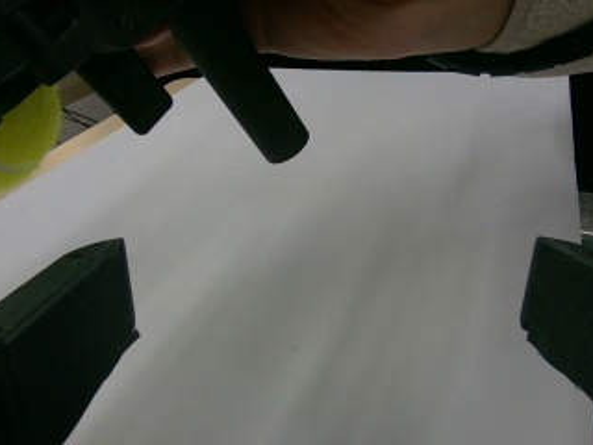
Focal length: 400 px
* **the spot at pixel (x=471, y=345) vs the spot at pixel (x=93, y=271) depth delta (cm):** 15
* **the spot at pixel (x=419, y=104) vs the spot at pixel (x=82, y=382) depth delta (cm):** 42
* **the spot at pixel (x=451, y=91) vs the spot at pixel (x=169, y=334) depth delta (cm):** 27
